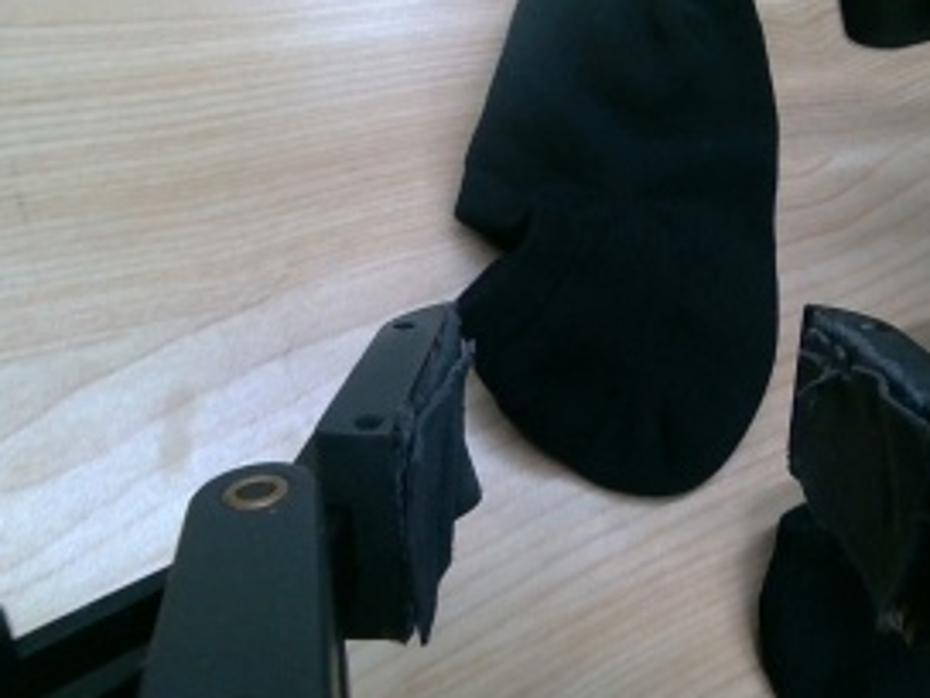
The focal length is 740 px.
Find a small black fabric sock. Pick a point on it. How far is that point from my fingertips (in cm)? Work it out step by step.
Where the fingertips would meet: pixel (624, 395), depth ≈ 11.2 cm
Small black fabric sock: pixel (620, 313), depth ≈ 17.5 cm
Ahead = object depth − fingertip depth = 17.5 − 11.2 = 6.3 cm
Right of the fingertips ≈ 0.5 cm
Down from the fingertips ≈ -1.6 cm
Straight-line distance = √(ahead² + right² + down²) = √(6.3² + 0.5² + (-1.6)²) = 6.5 cm
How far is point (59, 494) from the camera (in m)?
0.14
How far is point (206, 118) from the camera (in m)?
0.18
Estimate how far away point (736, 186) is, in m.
0.20
